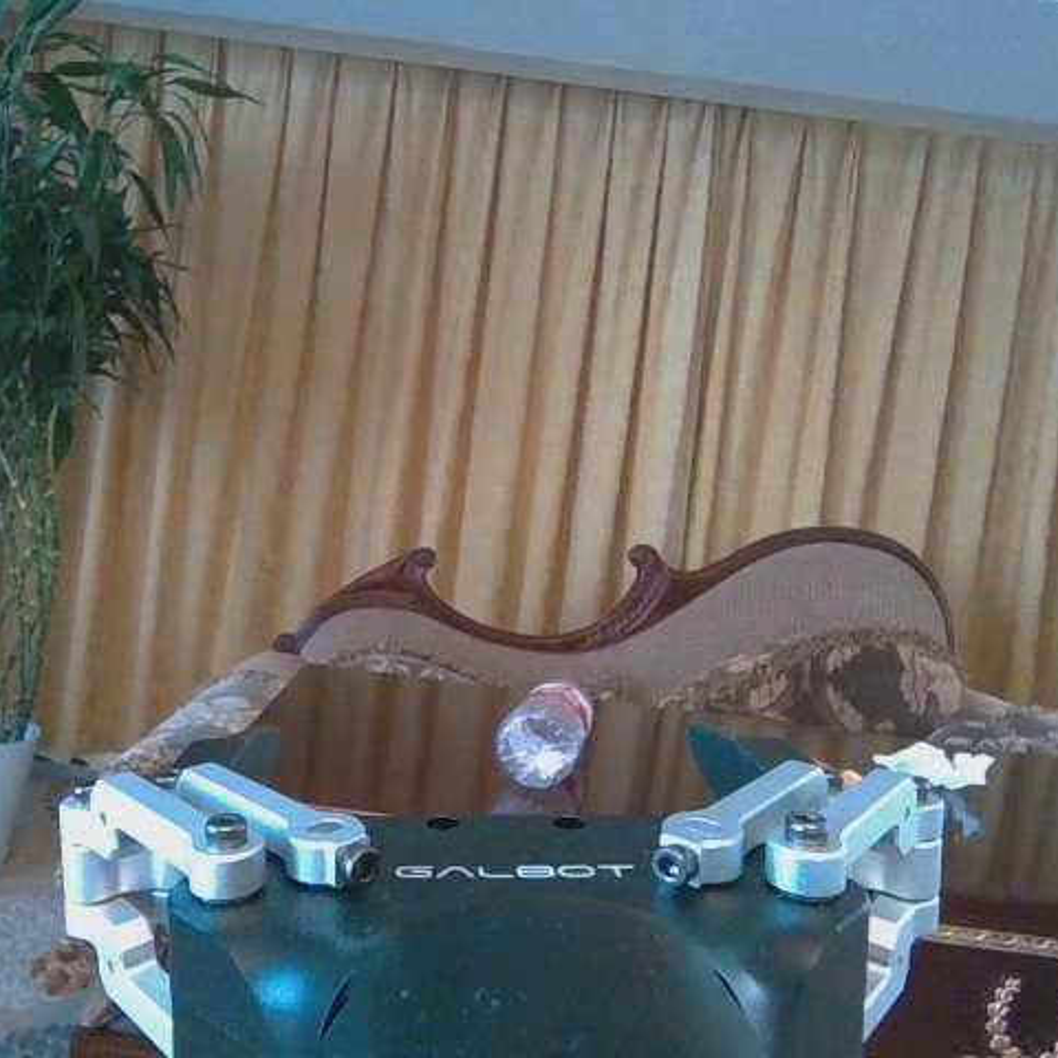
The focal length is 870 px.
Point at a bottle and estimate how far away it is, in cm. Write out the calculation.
Pixel: (543, 732)
Endpoints: (517, 707), (577, 763)
Size in pixels = √((577 − 517)² + (763 − 707)²) = 82 px
Real size ≈ 6.2 cm
Distance from the camera = focal length × real size ÷ size in pixels = 870 × 6.2 ÷ 82 = 65.8 cm
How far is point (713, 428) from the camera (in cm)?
272.6
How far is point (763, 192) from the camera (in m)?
2.716
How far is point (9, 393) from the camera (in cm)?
201.8
